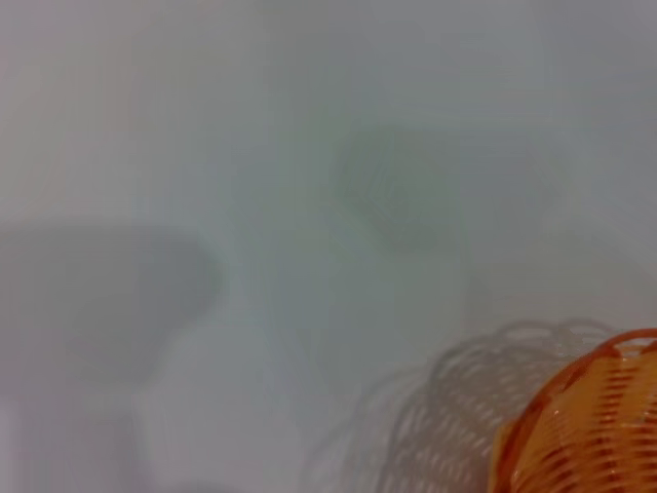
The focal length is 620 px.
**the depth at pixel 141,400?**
19.4 centimetres

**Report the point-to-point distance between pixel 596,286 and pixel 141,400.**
19.1 centimetres

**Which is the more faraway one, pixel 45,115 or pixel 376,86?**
pixel 376,86

